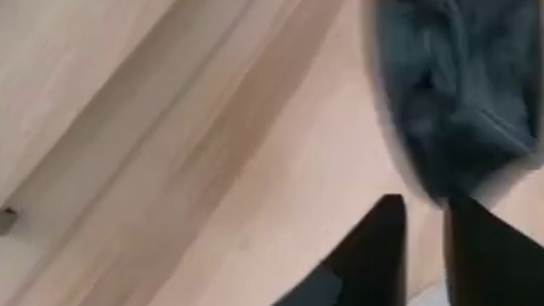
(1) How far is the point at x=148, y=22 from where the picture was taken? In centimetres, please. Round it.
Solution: 26 centimetres.
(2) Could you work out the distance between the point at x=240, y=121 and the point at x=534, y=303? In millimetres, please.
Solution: 261 millimetres.
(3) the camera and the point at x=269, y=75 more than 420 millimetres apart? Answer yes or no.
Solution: No.
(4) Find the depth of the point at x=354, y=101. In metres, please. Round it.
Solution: 0.33 metres.
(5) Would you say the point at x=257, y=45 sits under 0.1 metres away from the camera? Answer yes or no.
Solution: No.
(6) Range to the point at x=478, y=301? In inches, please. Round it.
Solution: 3 inches.
